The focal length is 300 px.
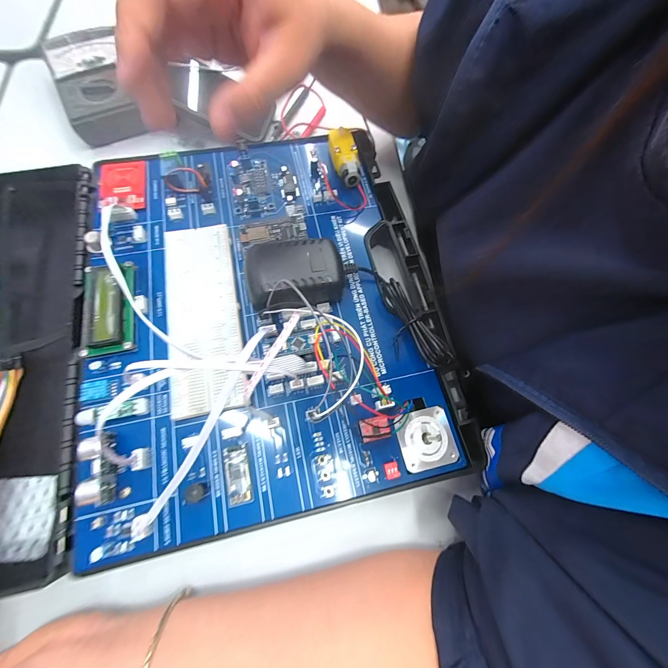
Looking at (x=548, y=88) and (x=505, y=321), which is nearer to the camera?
(x=548, y=88)

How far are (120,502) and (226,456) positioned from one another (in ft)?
0.239

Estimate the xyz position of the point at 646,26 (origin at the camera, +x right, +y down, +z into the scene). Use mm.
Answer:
(131, -129, 125)

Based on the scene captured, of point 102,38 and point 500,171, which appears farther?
point 102,38

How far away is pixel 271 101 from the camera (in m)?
0.175

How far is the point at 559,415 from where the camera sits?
15.3 centimetres

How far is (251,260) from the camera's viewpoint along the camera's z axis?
0.233m

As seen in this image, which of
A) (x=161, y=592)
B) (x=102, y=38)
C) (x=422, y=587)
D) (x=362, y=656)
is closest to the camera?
(x=362, y=656)

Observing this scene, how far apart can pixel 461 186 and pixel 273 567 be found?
0.322 m

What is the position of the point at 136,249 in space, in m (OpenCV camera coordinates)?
(-0.179, -0.076, 0.270)

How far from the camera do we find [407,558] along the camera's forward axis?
210mm

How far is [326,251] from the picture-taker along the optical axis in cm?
24.1

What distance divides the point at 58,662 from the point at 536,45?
1.346 feet

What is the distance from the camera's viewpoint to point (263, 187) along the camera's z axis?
0.298 meters

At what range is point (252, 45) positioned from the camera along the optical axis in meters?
0.170

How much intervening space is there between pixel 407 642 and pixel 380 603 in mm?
22

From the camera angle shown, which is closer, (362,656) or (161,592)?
(362,656)

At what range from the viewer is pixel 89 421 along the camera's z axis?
20.6 centimetres

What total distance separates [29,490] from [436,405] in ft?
0.996

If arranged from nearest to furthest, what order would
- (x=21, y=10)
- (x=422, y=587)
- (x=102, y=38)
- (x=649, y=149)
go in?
(x=649, y=149) < (x=422, y=587) < (x=102, y=38) < (x=21, y=10)

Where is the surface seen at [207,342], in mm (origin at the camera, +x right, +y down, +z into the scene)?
(-99, 6, 233)

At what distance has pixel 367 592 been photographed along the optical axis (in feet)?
0.599

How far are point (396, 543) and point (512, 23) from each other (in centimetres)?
33.6
